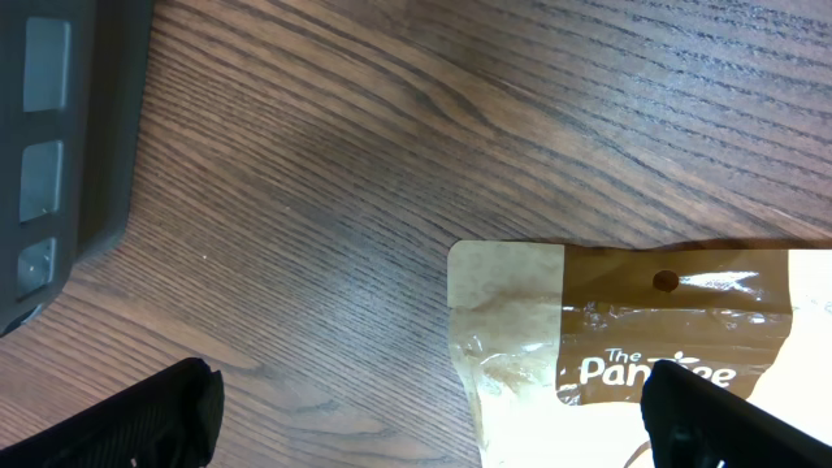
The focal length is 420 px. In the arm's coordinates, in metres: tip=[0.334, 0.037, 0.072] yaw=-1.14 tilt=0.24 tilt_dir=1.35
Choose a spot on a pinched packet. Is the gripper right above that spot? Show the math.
Pinched packet: at (570, 313)
Where the gripper would land: (452, 259)
Offset right in the picture ≈ 0.044 m
Offset up in the picture ≈ -0.012 m
Picture right, in the arm's axes = (cos(yaw), sin(yaw)) = (cos(-1.14), sin(-1.14)) = (0.418, -0.909)
Picture up, in the arm's axes = (-sin(yaw), cos(yaw)) = (0.909, 0.418)
Move = offset right × picture right + offset up × picture up = 0.044 × (0.418, -0.909) + (-0.012) × (0.909, 0.418) = (0.007, -0.045) m
New position = tip + move = (0.334, 0.037) + (0.007, -0.045) = (0.341, -0.008) m
Length of the move = √(0.007² + (-0.045)²) = 0.046 m
Lined up (within 0.02 m)? 0.046 ≥ 0.02, so no
